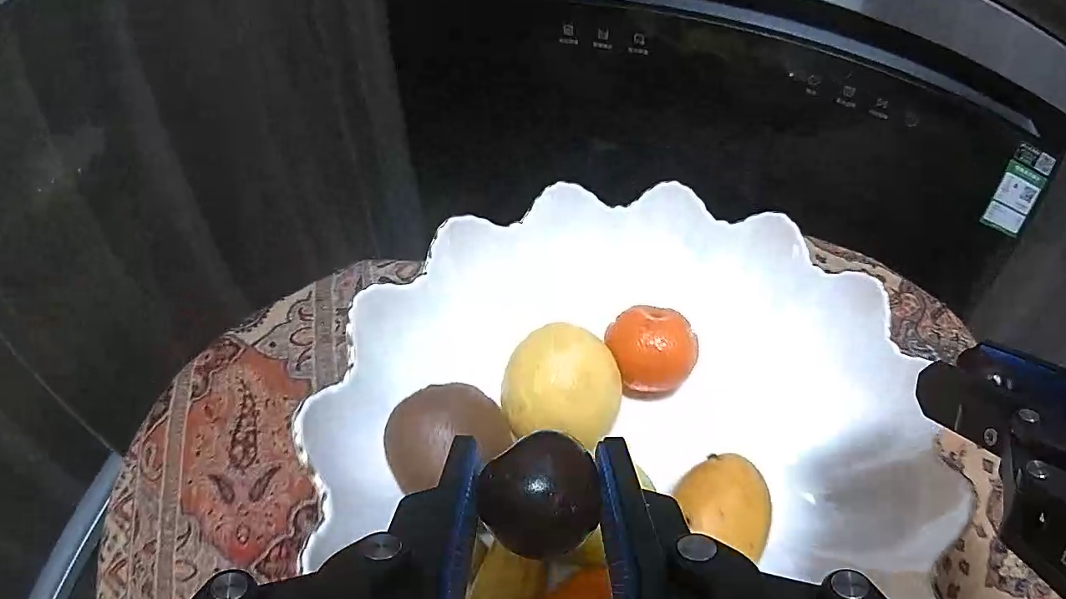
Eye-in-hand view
Someone directly in front of the camera, looking back at it, wants to face the white scalloped bowl at pixel [835, 340]. Should they turn left or right?
=> Left.
If this photo were flipped horizontally, left to right, would the lemon be on the right or left side of the mango?
=> Right.
To tow the dark round plum farther from the built-in dishwasher, which way should the robot drag it, left or right?
=> Left.
If someone accidentally deleted half the image and the part of the white scalloped bowl at pixel [835, 340] vanished, which half went, left or right?
=> Right.
Which direction should the mango be nudged, right or left, to bring it sideways toward the kiwi in the picture?
=> Left.
If the lemon were perfectly sharp in this shot, would any blur on the dark round plum come from it being in front of the focus or behind the focus?
=> In front of the focus.
